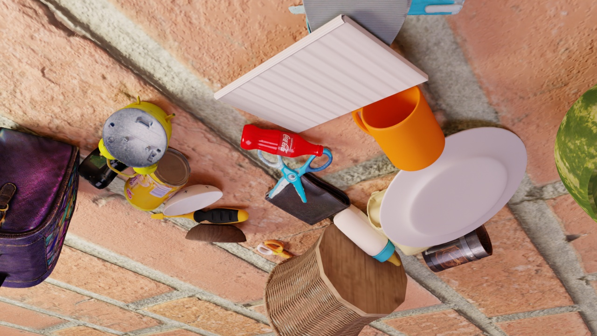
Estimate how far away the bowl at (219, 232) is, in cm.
82.5
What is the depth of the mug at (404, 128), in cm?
56.1
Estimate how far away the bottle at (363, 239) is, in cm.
77.1
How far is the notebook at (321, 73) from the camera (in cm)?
49.9
